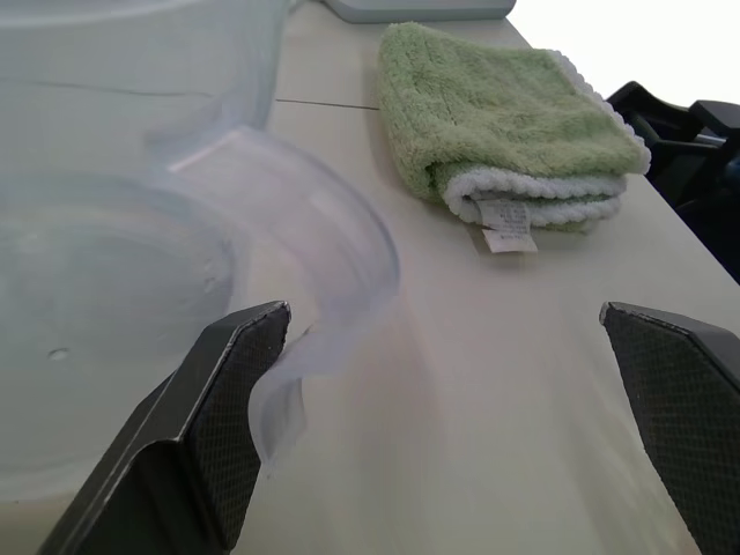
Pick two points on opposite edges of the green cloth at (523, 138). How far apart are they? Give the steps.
True size: about 13.8 cm
Edge pixels: (378, 109), (649, 164)
Size in pixels = sqrt((649 - 378)^2 + (164 - 109)^2) = 277 px
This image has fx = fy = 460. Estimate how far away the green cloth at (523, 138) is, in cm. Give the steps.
Depth = focal length * true size / size in pixels = 460 * 13.8 / 277 = 22.9 cm
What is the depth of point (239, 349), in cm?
7.1
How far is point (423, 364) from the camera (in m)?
0.160
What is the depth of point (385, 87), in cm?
24.0
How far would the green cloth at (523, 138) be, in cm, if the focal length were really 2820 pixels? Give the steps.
Depth = focal length * true size / size in pixels = 2820 * 13.8 / 277 = 140.5 cm
